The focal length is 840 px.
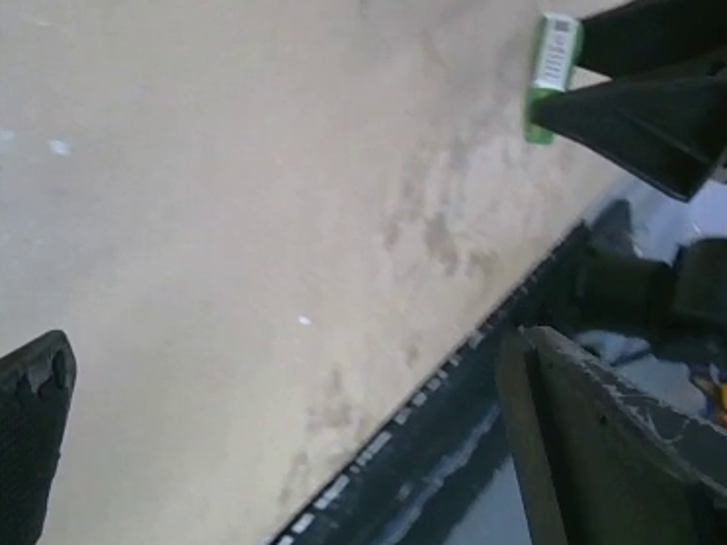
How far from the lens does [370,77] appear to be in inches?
17.09

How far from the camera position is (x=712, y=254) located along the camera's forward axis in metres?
0.581

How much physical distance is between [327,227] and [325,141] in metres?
0.044

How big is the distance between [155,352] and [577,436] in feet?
0.841

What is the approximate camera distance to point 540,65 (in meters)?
0.387

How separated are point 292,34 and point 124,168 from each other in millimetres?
111

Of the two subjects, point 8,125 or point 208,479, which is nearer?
point 8,125

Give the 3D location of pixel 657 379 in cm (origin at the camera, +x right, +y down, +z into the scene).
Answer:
(26.6, 9.6, 77.6)

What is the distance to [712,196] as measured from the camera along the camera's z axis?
88.9 centimetres

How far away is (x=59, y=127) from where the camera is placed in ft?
0.978

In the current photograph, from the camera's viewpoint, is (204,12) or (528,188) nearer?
(204,12)

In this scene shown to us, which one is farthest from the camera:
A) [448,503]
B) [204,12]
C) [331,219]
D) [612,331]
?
[612,331]

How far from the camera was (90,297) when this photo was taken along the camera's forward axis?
1.057ft

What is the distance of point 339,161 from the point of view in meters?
0.426

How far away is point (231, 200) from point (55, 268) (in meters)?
0.090

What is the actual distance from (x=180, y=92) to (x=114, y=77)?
33mm

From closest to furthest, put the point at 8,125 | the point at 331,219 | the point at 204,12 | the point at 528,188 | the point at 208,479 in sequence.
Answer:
the point at 8,125, the point at 204,12, the point at 208,479, the point at 331,219, the point at 528,188

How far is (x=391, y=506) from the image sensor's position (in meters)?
0.512

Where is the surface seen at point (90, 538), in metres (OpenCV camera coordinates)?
(-0.110, 0.106, 0.344)

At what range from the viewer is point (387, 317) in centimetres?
48.5

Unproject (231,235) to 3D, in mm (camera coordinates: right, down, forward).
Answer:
(-59, -17, 376)

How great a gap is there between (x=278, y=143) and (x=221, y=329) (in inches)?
3.51

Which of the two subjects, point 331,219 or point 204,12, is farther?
point 331,219
